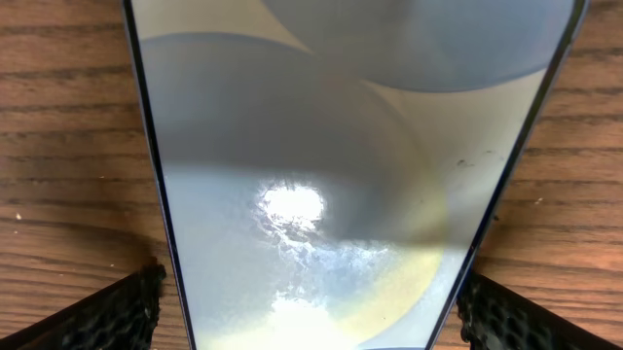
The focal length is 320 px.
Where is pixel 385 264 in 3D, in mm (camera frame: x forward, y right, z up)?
(81, 19, -23)

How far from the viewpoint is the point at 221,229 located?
7.7 centimetres

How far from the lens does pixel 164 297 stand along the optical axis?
0.330ft

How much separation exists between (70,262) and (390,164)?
3.80 inches

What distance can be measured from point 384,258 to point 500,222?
3.3 centimetres

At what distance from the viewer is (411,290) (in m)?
0.085

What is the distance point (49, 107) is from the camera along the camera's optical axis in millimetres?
69

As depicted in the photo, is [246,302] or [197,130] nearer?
[197,130]

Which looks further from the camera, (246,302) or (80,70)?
(246,302)

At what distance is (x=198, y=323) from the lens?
3.78 inches

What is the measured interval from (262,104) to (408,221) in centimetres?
4.2

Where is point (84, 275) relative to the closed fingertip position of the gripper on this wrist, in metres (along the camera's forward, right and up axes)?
(0.000, -0.069, 0.003)

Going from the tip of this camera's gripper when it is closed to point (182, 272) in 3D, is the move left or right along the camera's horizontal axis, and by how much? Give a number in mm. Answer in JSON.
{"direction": "left", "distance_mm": 34}

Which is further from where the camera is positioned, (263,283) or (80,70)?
(263,283)

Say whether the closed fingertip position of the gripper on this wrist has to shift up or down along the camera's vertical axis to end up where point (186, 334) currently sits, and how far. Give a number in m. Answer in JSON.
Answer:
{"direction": "down", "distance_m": 0.022}

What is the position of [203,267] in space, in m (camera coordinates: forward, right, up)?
(0.083, -0.029, -0.024)

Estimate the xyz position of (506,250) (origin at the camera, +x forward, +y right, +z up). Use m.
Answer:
(0.088, 0.054, -0.021)

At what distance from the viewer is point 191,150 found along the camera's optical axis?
0.217 ft

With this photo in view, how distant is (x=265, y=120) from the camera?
62 millimetres

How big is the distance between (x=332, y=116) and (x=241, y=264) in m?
0.046

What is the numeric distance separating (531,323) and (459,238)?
0.022 m

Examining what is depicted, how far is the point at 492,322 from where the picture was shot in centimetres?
8.2

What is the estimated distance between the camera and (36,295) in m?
0.100

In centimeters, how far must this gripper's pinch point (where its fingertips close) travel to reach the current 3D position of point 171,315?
4.9
